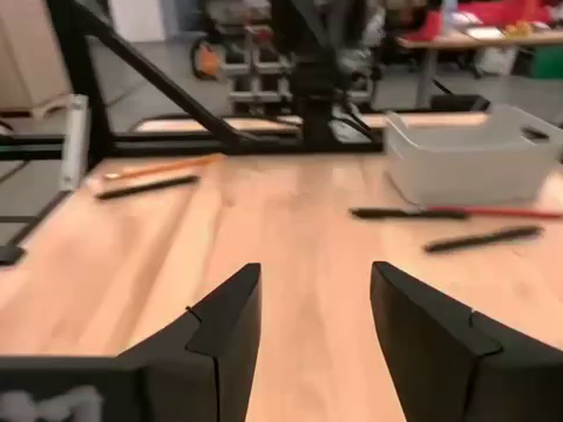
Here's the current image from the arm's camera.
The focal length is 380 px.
the black pen at pixel (523,232) lateral displacement from the fingertips: Right by 10.3 inches
the red pencil offset from gripper (L/R): Right by 10.0 inches
the black pen at pixel (523,232) approach depth from the jaw tips: 11.4 inches
gripper approach offset of the white bin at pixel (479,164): 13.3 inches
